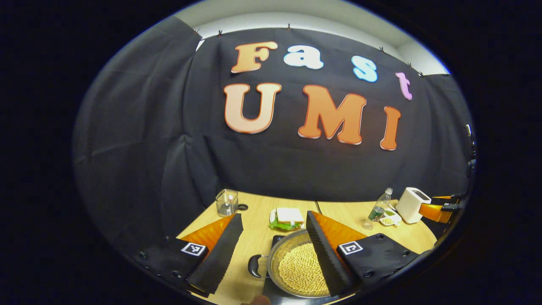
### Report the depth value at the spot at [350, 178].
637mm

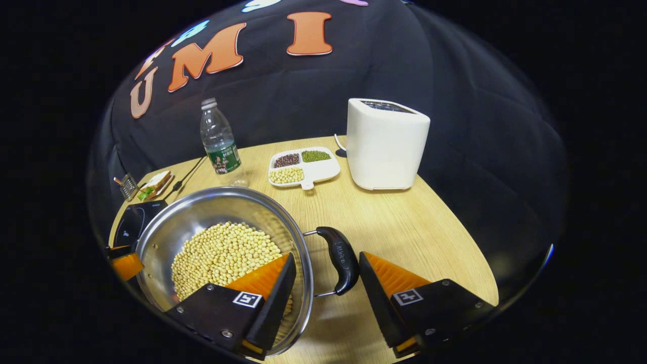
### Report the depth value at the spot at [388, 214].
244mm

